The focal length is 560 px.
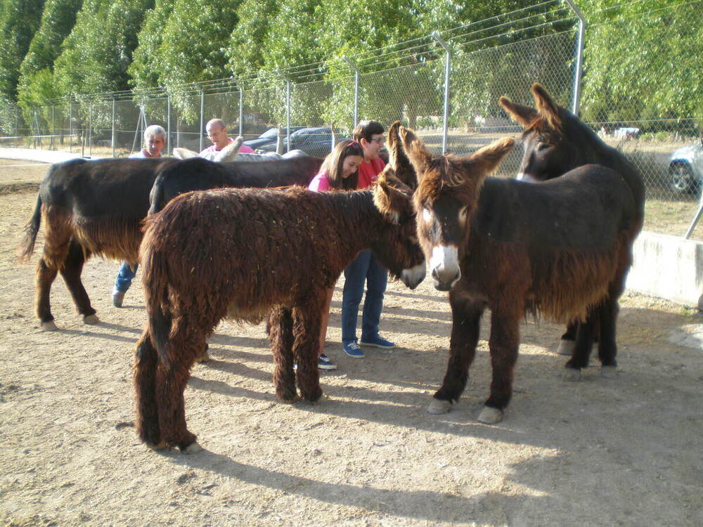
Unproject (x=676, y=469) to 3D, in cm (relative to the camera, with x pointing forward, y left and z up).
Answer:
(335, -196, -124)

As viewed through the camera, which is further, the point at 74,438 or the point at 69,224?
the point at 69,224

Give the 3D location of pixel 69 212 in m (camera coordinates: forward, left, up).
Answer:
(6.00, 3.04, 0.55)

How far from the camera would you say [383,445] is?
3680mm

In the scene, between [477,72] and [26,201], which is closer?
[477,72]

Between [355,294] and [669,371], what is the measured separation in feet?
9.43

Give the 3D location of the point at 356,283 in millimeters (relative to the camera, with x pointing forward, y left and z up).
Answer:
(5328, -51, -192)

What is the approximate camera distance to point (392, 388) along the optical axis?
464 cm

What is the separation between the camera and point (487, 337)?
587 cm

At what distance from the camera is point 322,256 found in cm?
404

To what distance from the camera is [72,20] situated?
47031mm

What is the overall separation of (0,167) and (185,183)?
2551 centimetres

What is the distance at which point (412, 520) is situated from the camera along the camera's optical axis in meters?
2.90

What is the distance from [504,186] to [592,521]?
2.17 m

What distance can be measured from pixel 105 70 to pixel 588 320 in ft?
125

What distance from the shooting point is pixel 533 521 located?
286 centimetres

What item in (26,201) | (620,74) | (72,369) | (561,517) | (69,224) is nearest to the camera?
(561,517)

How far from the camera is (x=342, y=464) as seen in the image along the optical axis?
3.45 meters

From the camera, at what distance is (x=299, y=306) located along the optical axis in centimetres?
411

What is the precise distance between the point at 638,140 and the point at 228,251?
6365 mm

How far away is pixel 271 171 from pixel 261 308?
264cm

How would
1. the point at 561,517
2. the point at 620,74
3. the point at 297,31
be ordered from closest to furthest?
the point at 561,517, the point at 620,74, the point at 297,31

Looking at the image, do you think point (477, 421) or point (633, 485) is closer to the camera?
point (633, 485)
